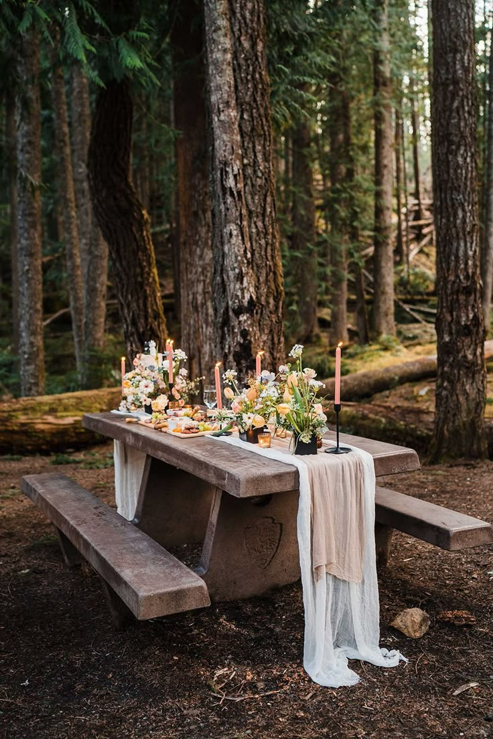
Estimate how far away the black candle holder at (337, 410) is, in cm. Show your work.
Opposite edges: (334, 404), (345, 454)
Actual span ~ 27.5 cm
Apparent span = sqrt((345 - 334)**2 + (454 - 404)**2) = 51 px
Focal length ~ 660 px
Distance from the camera = focal length * actual span / apparent span = 660 * 27.5 / 51 = 355.9 cm
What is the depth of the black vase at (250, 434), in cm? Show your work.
Opposite edges: (238, 433), (263, 431)
Actual span ~ 14.7 cm
Apparent span = sqrt((263 - 238)**2 + (433 - 431)**2) = 25 px
Distance from the camera = focal length * actual span / apparent span = 660 * 14.7 / 25 = 388.1 cm
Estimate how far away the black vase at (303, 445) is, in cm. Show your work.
Opposite edges: (294, 445), (317, 445)
Actual span ~ 12.3 cm
Apparent span = 317 - 294 = 23 px
Distance from the camera = focal length * actual span / apparent span = 660 * 12.3 / 23 = 353.0 cm
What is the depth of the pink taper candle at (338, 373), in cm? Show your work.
Opposite edges: (339, 343), (337, 405)
Actual span ~ 30.7 cm
Apparent span = sqrt((339 - 337)**2 + (405 - 343)**2) = 62 px
Distance from the camera = focal length * actual span / apparent span = 660 * 30.7 / 62 = 326.8 cm
